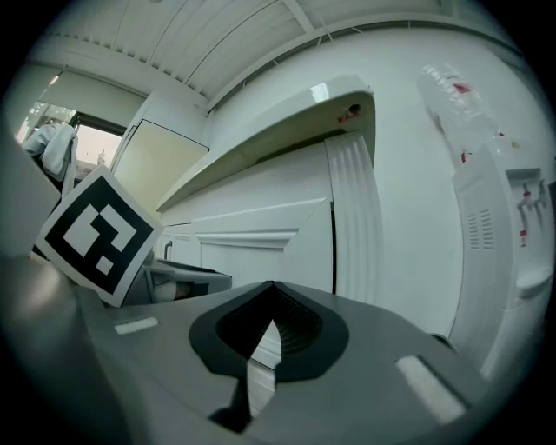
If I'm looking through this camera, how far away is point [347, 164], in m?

It's 0.140 meters away.

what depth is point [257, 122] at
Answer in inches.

That's 6.4 inches.

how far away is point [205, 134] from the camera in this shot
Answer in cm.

I'd say 165.4 centimeters.

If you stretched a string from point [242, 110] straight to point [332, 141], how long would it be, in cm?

approx 163.8 centimeters

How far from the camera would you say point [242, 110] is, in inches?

Looks like 47.9 inches.

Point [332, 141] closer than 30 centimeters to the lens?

yes

